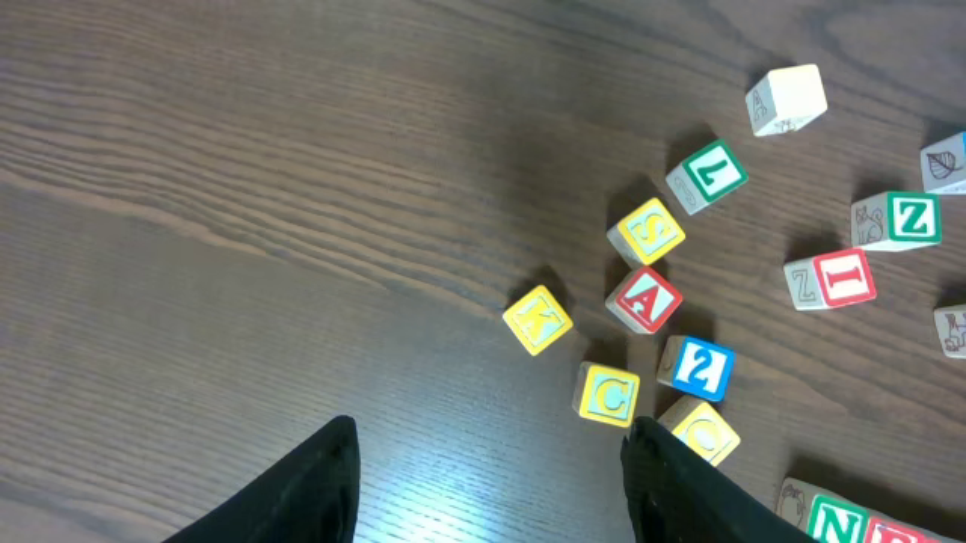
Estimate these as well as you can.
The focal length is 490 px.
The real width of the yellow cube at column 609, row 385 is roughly 34mm.
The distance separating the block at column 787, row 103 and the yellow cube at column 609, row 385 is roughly 198mm.
